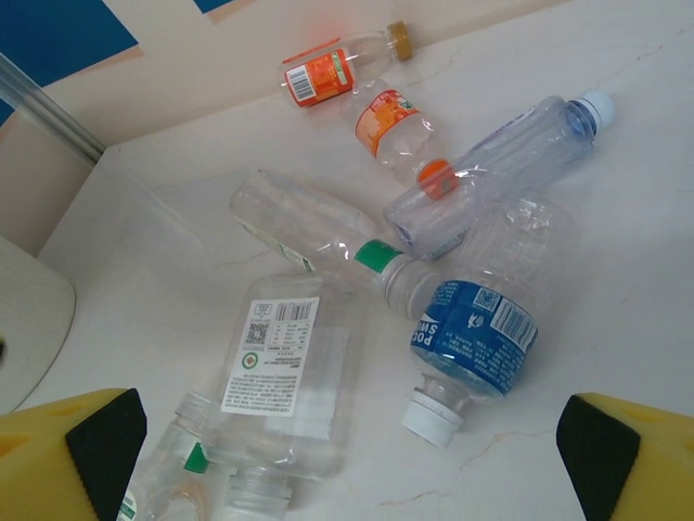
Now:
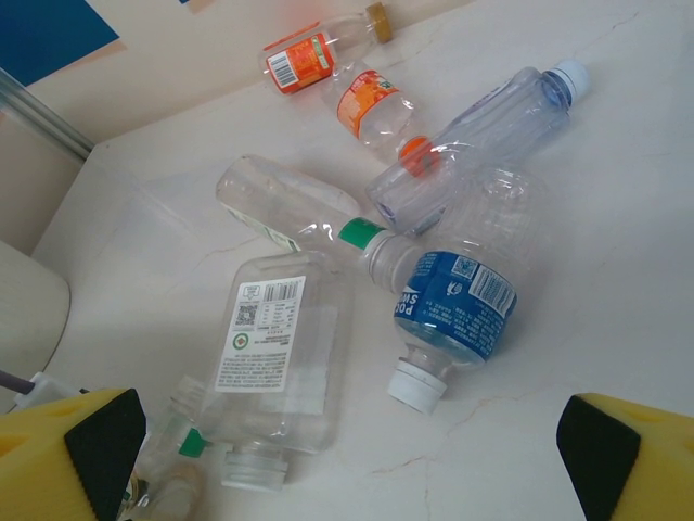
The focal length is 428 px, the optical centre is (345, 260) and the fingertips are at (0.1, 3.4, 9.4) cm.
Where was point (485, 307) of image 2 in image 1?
[506, 342]
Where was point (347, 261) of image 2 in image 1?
[361, 282]
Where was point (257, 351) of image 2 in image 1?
[266, 372]
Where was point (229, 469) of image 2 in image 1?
[232, 494]
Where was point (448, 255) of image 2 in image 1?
[469, 286]
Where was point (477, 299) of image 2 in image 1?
[499, 332]
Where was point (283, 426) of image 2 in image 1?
[291, 453]
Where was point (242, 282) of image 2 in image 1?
[253, 299]
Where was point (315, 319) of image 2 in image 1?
[326, 342]
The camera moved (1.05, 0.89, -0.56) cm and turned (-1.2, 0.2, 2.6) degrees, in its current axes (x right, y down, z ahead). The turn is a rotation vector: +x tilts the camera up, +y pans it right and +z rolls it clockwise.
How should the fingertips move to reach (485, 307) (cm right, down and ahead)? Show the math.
Same point in image 1: (506, 342)
Lens distortion: small
With the camera's turn undone = (506, 342) rotated by (1.2, -0.2, -2.6) degrees = (507, 325)
Disparity in x = 507 - 485 = 22 px
Pixels from centre = 507 - 345 = 162 px
Depth = (focal length * move right - pixels from centre * move ahead) / disparity = (428 * 1.05 - 162 * (-0.56)) / 22 = (449.4 - (-90.72)) / 22 = 540.12 / 22 = 24.6 cm
Right of the camera = (x - centre x) * depth / focal length = (485 - 345) * 24.6 / 428 = 8.0 cm
Down from the camera = (y - centre y) * depth / focal length = (307 - 260) * 24.6 / 428 = 2.7 cm
From the fingertips = (right, down, depth) - fingertips = (8.0, 2.7, 24.6) - (0.1, 3.4, 9.4) = (7.9, -0.7, 15.2) cm
Between the fingers? no
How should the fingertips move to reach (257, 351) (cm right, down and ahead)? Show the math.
Same point in image 1: (266, 372)
Lens distortion: small
With the camera's turn undone = (266, 372) rotated by (1.2, -0.2, -2.6) degrees = (270, 366)
Disparity in y = 366 - 351 = 15 px
Pixels from centre = 366 - 260 = 106 px
Depth = (focal length * move down - pixels from centre * move ahead) / disparity = (428 * 0.89 - 106 * (-0.56)) / 15 = (380.92 - (-59.36)) / 15 = 440.28 / 15 = 29.4 cm
Right of the camera = (x - centre x) * depth / focal length = (257 - 345) * 29.4 / 428 = -6.0 cm
Down from the camera = (y - centre y) * depth / focal length = (351 - 260) * 29.4 / 428 = 6.3 cm
From the fingertips = (right, down, depth) - fingertips = (-6.0, 6.3, 29.4) - (0.1, 3.4, 9.4) = (-6.1, 2.9, 20.0) cm
Between the fingers? no
